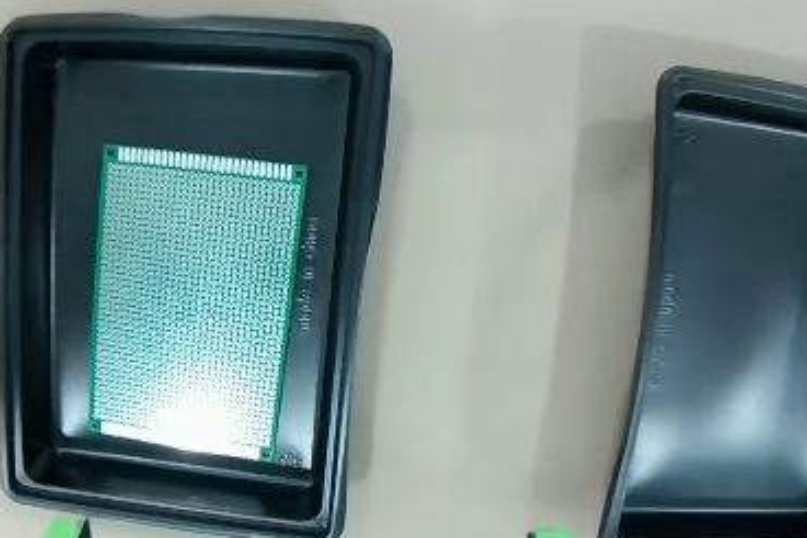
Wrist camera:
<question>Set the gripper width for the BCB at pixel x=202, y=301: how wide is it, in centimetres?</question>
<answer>7.9 cm</answer>
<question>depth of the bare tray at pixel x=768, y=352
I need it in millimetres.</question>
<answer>285 mm</answer>
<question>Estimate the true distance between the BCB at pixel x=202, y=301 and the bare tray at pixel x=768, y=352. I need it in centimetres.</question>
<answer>23.4 cm</answer>
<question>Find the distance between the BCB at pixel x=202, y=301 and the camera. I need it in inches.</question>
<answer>12.0 in</answer>
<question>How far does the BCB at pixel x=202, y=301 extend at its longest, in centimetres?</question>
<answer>12.0 cm</answer>
